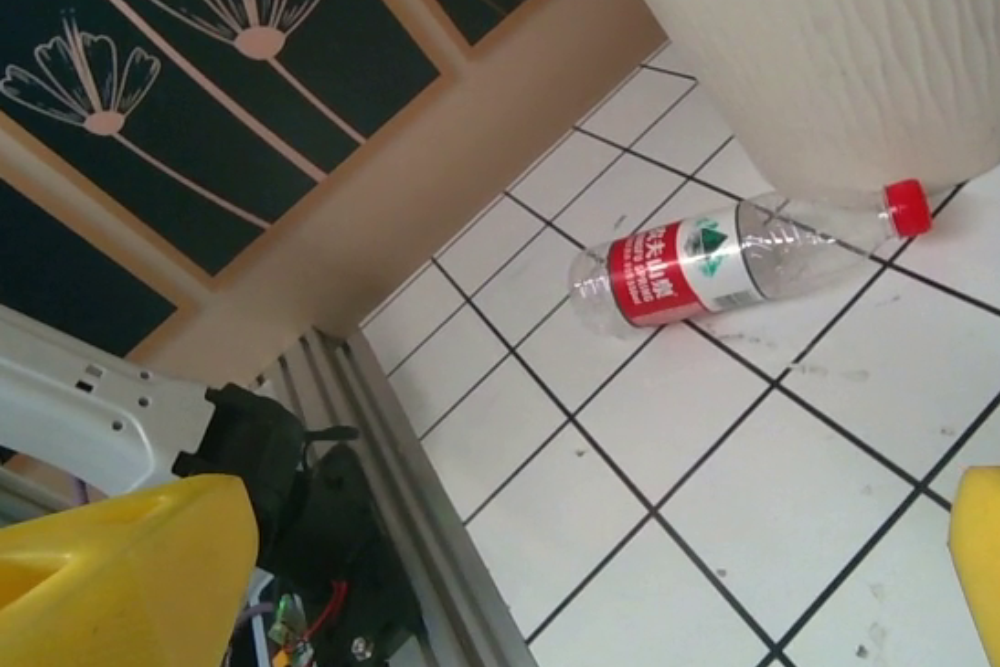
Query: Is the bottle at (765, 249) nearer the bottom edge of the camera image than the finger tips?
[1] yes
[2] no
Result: [2]
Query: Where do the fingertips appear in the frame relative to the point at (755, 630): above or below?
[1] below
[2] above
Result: [2]
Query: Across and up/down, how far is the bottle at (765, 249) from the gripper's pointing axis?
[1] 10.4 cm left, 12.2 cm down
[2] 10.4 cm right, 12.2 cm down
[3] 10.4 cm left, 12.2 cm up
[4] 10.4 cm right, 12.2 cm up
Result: [2]
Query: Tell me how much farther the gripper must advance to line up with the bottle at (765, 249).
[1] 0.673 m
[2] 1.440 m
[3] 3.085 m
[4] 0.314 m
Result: [4]
